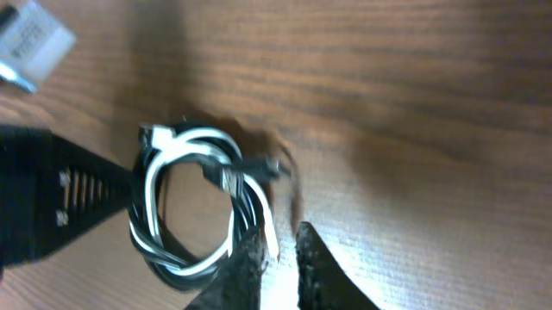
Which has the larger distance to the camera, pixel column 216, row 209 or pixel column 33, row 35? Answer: pixel column 216, row 209
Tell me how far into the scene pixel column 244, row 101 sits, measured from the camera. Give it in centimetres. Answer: 19.2
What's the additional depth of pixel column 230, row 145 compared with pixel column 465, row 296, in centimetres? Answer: 4.7
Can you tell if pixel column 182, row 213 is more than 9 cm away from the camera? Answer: Yes
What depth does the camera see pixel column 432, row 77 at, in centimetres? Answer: 14.9
